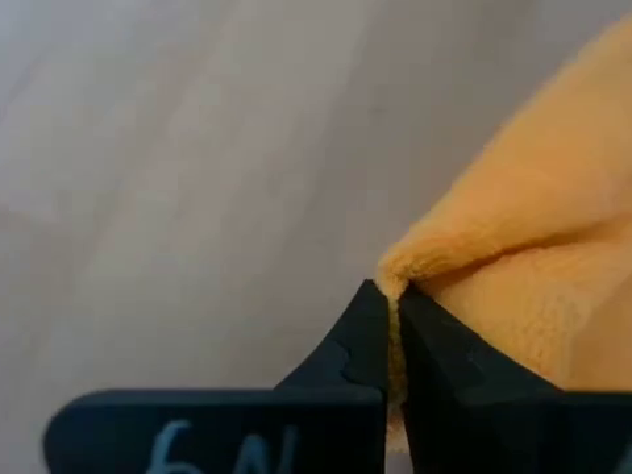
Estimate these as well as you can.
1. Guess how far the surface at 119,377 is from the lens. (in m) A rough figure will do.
0.11 metres or so.
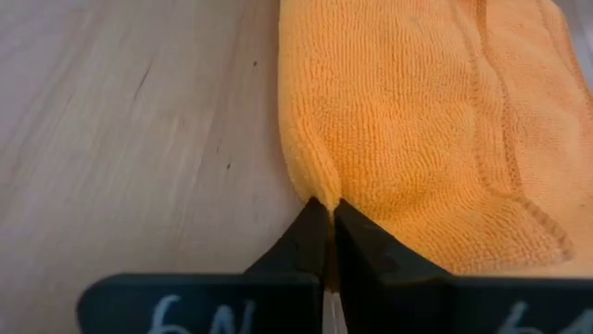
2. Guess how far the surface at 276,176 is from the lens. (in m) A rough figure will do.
0.10 metres or so.
